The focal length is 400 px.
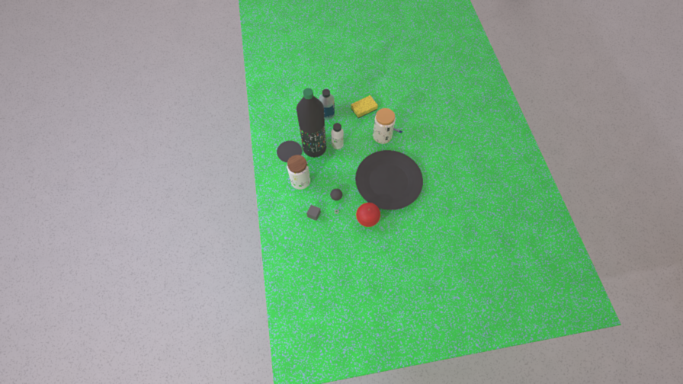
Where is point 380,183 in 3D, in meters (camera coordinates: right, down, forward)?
(0.139, -0.031, 1.400)

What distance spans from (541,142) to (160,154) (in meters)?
2.23

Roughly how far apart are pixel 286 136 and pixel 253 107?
0.632 feet

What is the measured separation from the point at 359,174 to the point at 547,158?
1.44 meters

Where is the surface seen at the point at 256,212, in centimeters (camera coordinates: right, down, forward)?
(-46.0, 11.3, 214.0)

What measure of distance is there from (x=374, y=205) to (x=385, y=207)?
6.1cm

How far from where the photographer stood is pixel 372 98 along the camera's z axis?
153.6 centimetres

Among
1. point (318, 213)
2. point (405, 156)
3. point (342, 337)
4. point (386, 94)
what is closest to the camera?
point (342, 337)

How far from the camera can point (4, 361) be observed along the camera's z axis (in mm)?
1820

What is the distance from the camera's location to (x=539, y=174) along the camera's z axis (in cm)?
141.7

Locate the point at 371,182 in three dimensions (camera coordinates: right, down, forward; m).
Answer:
(0.107, -0.034, 1.401)

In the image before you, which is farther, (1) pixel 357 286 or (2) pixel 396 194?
(2) pixel 396 194

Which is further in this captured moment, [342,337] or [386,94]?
[386,94]

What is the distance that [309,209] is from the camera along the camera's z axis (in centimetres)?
132.4

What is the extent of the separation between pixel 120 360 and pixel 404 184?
1.54 metres

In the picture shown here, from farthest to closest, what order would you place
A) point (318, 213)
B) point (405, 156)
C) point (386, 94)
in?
point (386, 94) > point (405, 156) > point (318, 213)

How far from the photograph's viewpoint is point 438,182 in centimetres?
140.5

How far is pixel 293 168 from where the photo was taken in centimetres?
128.1

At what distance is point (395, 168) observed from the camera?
142.7 centimetres

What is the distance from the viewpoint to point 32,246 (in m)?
2.06

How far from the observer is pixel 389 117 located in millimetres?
1370

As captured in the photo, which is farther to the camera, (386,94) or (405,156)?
(386,94)

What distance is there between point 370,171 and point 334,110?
0.28m
